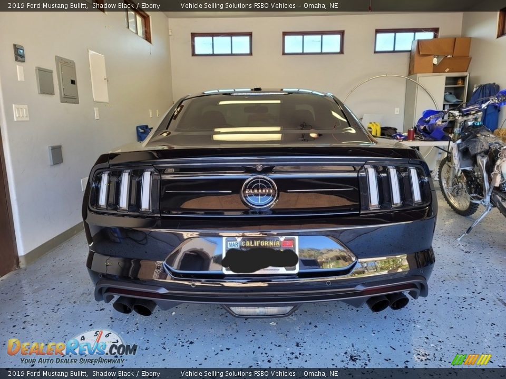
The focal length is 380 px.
Prompt: What's the as-the-crow-flies distance from the black ford mustang located at (259, 209) to the california license plate located at (260, 255) (centimetres)?
Response: 21

Prompt: distance from camera to the chrome badge (centimetres)?
Response: 172

Prompt: What's the straight distance from the chrome badge located at (259, 192) over to point (312, 161) (centimetres)?
Response: 28

Prompt: What is the distance between the camera and the black ford mustang (centimetres)?
Response: 173

